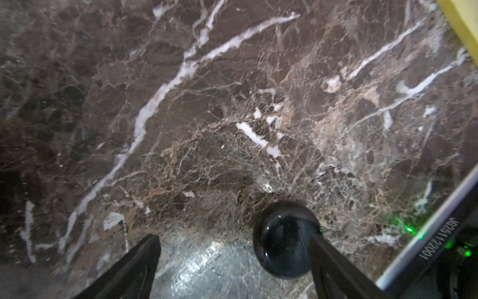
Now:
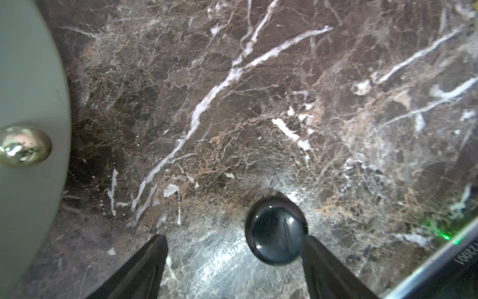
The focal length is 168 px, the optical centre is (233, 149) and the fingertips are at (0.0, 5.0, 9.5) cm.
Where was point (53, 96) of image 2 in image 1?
out of view
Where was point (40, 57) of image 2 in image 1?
out of view
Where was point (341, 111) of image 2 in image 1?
[312, 111]
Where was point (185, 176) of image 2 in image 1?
[132, 200]
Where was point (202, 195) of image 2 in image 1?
[156, 221]
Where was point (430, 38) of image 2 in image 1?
[396, 30]
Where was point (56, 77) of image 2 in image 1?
out of view
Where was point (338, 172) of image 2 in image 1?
[311, 179]
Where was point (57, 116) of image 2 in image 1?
out of view
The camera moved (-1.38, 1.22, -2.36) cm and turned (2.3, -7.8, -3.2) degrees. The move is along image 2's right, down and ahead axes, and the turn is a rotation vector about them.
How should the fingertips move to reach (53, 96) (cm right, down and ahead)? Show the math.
Same point in image 1: out of view, so can't triangulate
Estimated depth ≈ 10.7 cm
Right of the camera ≈ -11.5 cm
Down from the camera ≈ -3.1 cm
From the fingertips = (right, down, depth) - fingertips = (-11.5, -3.1, 10.7) - (0.0, 5.0, 9.5) = (-11.5, -8.1, 1.2) cm
Between the fingers? no
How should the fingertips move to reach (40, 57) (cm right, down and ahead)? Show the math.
Same point in image 1: out of view, so can't triangulate
Estimated depth ≈ 9.9 cm
Right of the camera ≈ -11.5 cm
Down from the camera ≈ -5.1 cm
From the fingertips = (right, down, depth) - fingertips = (-11.5, -5.1, 9.9) - (0.0, 5.0, 9.5) = (-11.5, -10.1, 0.4) cm
Between the fingers? no
